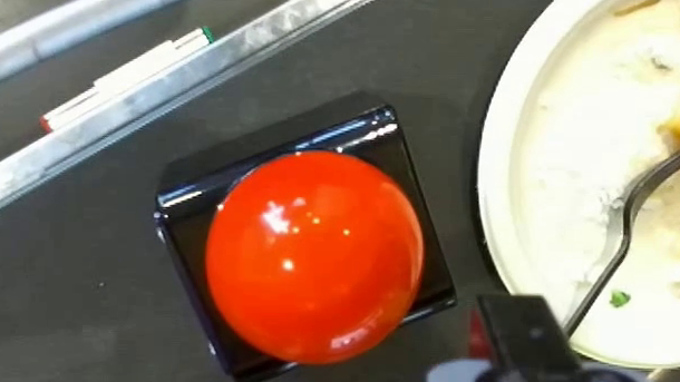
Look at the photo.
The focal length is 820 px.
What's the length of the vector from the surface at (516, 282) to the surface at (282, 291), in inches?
5.9
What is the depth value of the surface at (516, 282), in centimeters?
41.2
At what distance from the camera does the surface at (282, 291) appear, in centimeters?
31.1
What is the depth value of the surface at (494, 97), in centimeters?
39.6
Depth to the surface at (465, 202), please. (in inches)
16.7
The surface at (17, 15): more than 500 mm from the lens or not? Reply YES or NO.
YES
